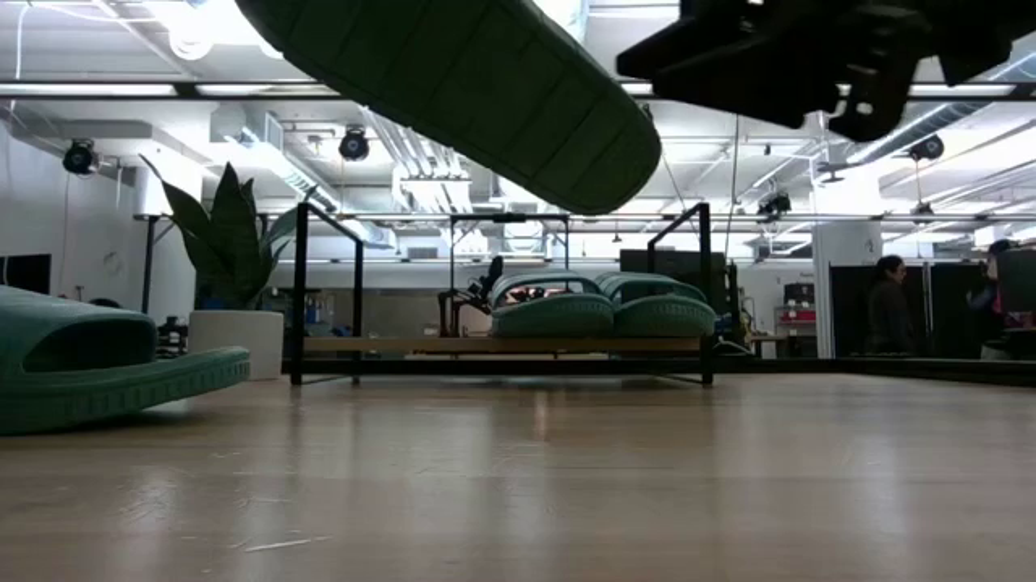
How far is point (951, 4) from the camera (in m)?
0.285
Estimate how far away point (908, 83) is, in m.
0.231
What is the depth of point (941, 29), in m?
0.292
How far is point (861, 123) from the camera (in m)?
0.238
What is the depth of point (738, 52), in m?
0.263
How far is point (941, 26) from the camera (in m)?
0.290
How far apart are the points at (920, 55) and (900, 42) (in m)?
0.014
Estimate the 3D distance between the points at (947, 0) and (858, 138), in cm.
12.2
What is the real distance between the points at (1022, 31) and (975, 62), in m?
0.047
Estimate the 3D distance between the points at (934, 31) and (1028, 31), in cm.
8.6
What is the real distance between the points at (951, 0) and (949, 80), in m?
0.059
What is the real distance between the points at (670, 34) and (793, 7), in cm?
7.8
